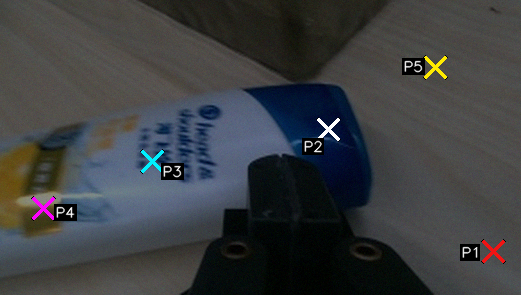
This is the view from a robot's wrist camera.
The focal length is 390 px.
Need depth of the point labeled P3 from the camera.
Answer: 12.5 centimetres
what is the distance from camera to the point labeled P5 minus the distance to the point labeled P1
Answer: 4.6 centimetres
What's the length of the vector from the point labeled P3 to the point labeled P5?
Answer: 12.9 centimetres
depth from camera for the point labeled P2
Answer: 11.9 centimetres
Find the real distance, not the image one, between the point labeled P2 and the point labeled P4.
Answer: 9.6 centimetres
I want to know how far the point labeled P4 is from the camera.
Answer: 12.3 centimetres
